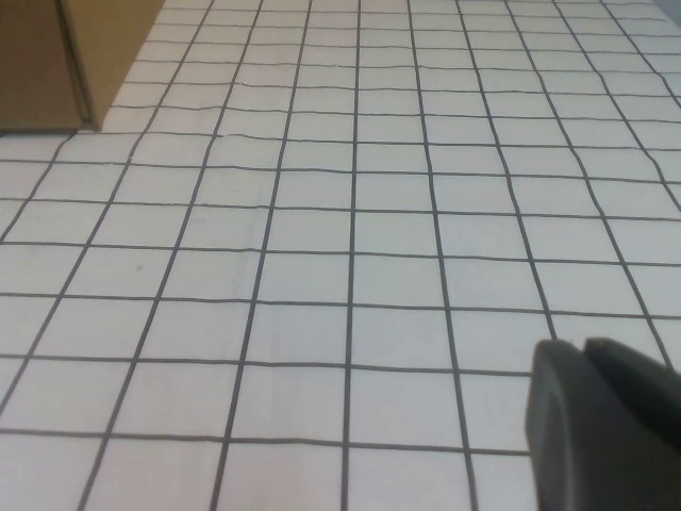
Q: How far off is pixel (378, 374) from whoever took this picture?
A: 0.280 m
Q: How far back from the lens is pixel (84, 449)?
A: 0.252 m
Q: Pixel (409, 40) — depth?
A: 0.551 m
